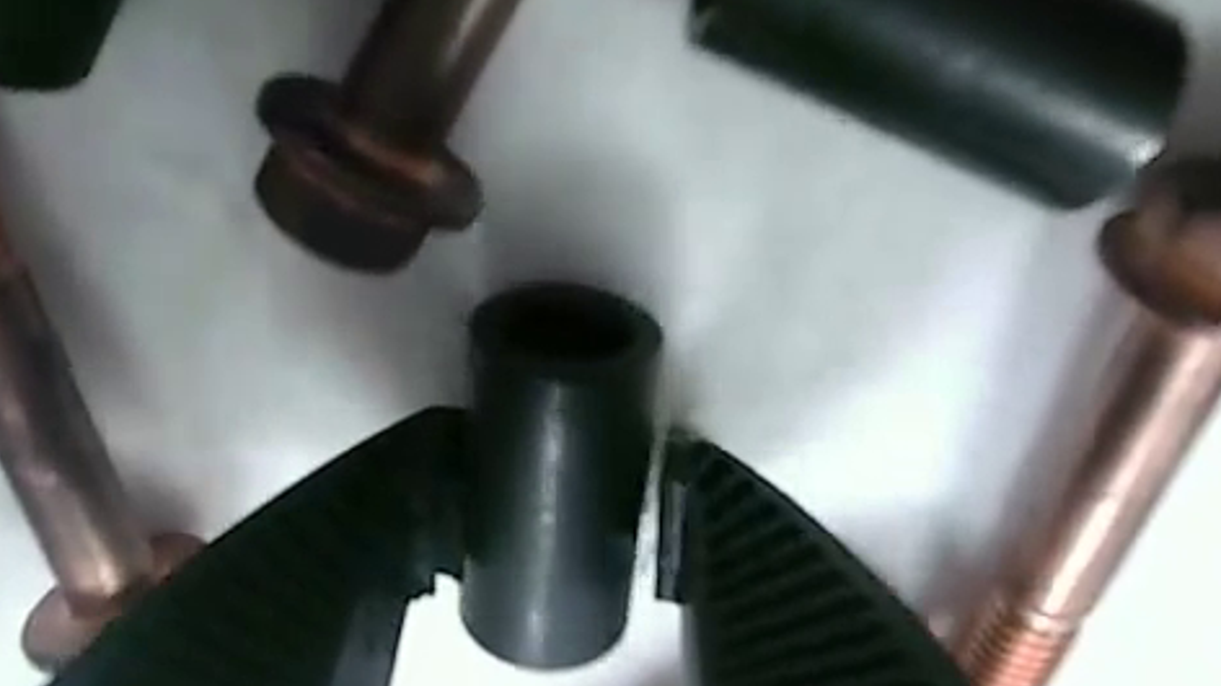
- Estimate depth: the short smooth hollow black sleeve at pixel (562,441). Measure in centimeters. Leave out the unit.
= 11.5
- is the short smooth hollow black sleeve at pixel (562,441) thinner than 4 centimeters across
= yes
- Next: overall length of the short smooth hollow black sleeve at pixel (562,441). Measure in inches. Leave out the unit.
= 1.7
